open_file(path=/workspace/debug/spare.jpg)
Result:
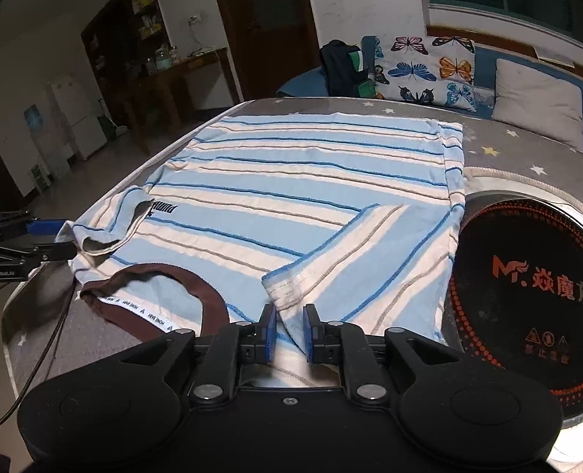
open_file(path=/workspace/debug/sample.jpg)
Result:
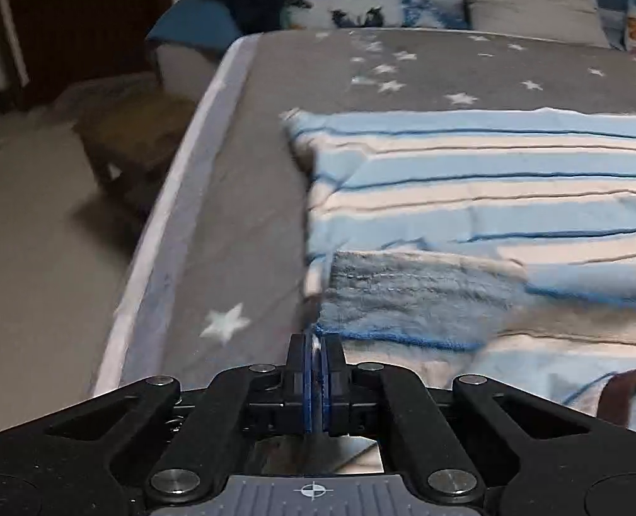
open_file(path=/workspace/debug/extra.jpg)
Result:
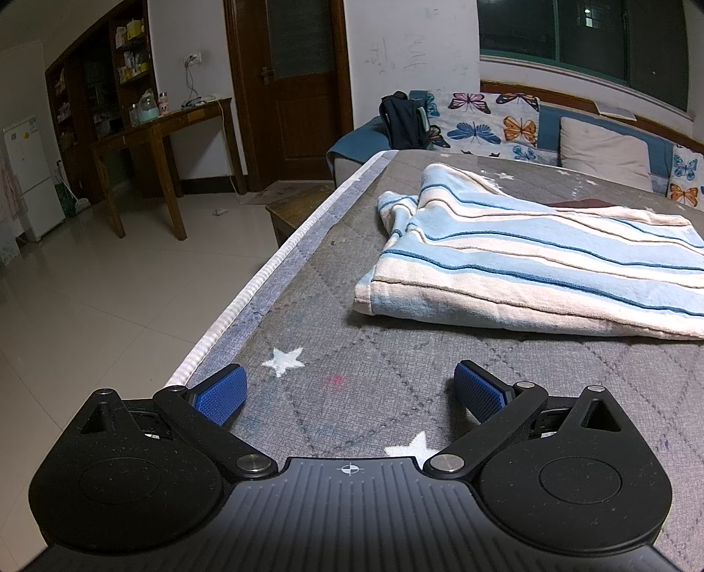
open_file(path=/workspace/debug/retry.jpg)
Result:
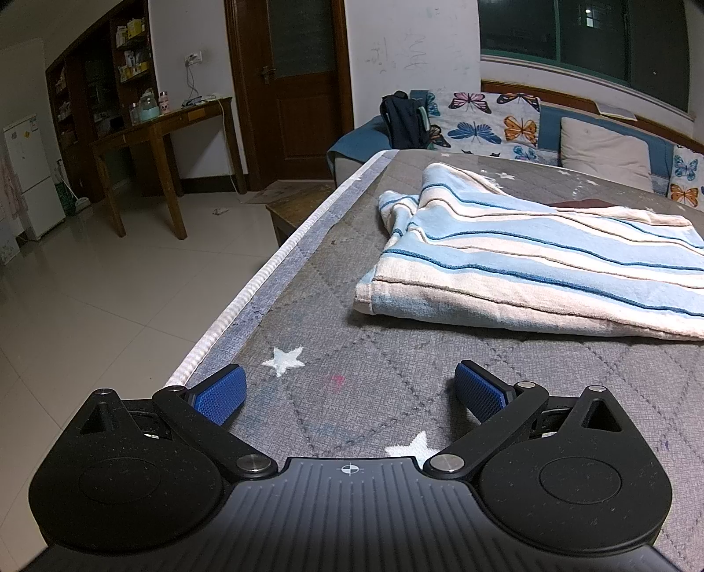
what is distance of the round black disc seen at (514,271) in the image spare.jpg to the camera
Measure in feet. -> 0.6
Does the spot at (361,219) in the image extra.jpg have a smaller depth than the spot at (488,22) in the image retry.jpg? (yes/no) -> Yes.
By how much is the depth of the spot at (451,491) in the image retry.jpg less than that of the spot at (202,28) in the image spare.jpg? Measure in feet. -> 6.3
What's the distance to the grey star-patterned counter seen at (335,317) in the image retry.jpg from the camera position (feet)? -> 0.7
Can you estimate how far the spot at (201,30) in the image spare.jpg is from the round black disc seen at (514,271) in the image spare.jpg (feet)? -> 9.4
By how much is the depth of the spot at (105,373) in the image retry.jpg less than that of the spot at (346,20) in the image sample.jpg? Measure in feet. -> 1.6
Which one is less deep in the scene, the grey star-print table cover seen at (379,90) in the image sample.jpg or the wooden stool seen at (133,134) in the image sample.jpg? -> grey star-print table cover
